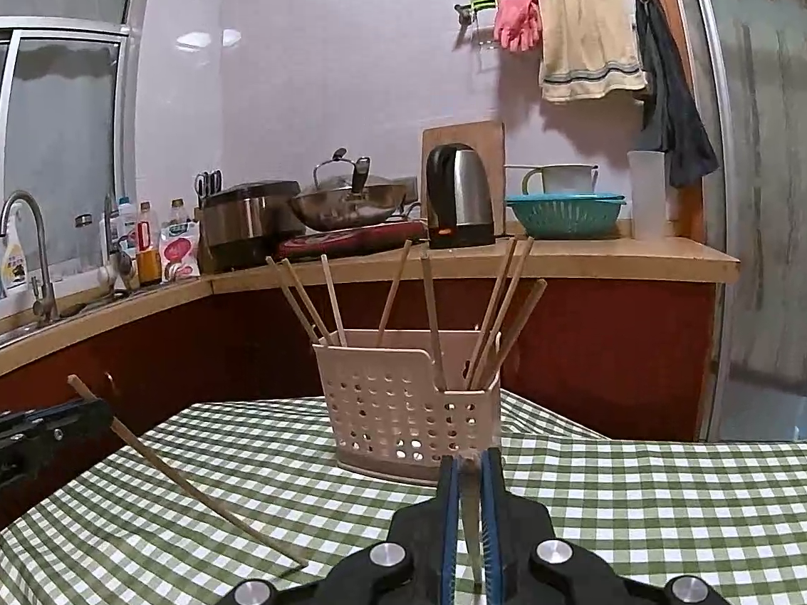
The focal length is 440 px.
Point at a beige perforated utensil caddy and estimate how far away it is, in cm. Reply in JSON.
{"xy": [394, 427], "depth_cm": 42.4}
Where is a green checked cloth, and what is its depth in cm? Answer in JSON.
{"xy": [798, 536], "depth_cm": 28.0}
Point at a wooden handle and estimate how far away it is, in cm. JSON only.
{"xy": [122, 430], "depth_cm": 18.4}
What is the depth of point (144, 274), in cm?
108.1
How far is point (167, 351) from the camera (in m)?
0.84
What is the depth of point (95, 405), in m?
0.17
